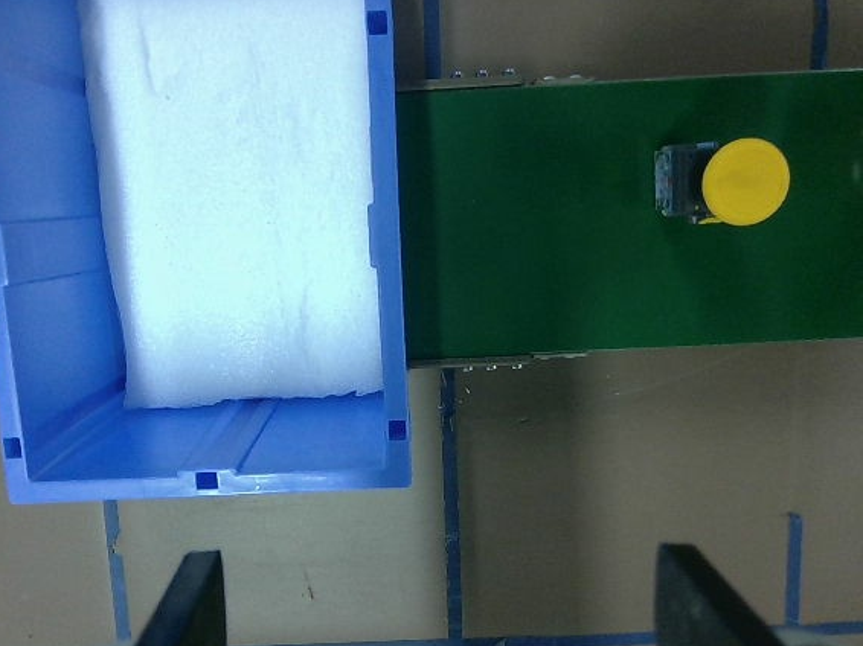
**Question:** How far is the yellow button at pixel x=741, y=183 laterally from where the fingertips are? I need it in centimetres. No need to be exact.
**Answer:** 15 right

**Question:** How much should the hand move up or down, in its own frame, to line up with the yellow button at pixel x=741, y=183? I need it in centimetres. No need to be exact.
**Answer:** 10 up

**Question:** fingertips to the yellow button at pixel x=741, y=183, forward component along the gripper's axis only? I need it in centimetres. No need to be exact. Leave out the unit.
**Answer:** 18

